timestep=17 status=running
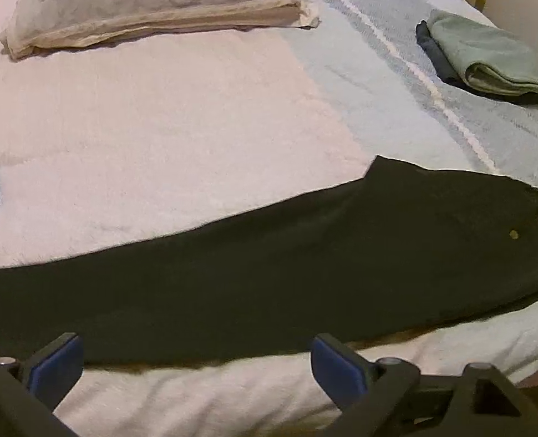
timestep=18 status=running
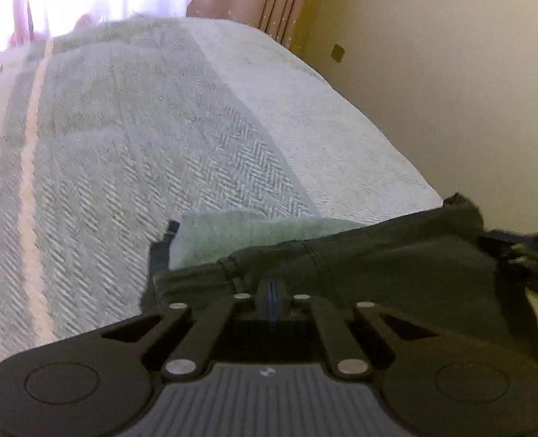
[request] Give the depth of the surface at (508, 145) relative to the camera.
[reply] 813 millimetres.
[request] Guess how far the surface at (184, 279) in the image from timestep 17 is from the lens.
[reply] 457 millimetres.
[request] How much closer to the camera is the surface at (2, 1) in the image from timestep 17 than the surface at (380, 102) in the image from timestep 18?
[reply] 335 millimetres.
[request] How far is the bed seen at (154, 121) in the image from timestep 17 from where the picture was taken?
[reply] 632 millimetres.
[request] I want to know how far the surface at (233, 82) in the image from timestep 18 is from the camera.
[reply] 441 millimetres.
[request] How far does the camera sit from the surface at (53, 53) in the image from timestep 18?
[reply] 405 millimetres.
